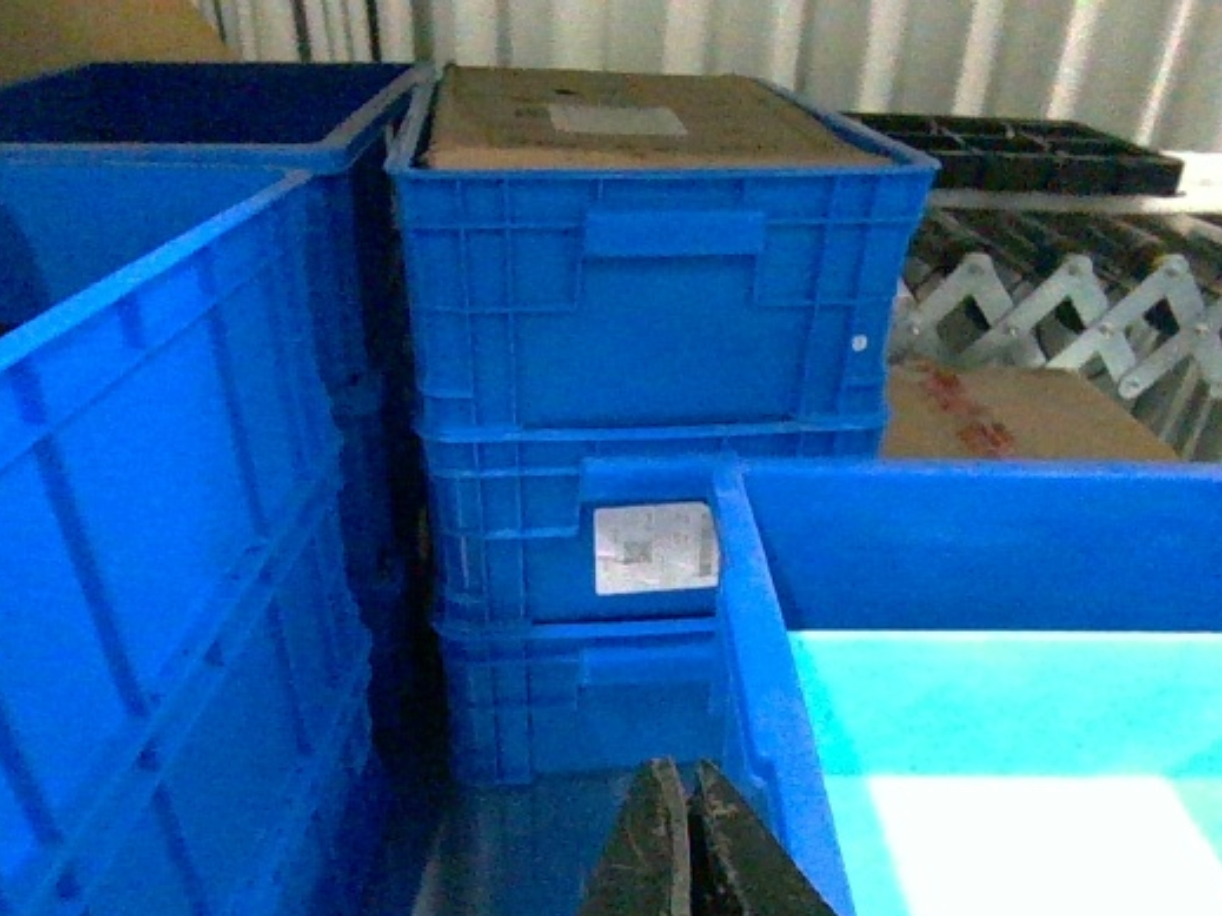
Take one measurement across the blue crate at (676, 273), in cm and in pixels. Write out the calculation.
True size: about 29.3 cm
Edges: (405, 257), (896, 286)
Size in the image = sqrt((896 - 405)^2 + (286 - 257)^2) = 492 px
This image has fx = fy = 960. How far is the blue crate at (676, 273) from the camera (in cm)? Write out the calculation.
Depth = focal length * true size / size in the image = 960 * 29.3 / 492 = 57.2 cm
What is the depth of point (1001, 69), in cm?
145.7
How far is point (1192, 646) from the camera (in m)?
0.494
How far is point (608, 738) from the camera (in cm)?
74.2
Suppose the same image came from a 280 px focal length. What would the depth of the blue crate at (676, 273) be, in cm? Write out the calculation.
Depth = focal length * true size / size in the image = 280 * 29.3 / 492 = 16.7 cm
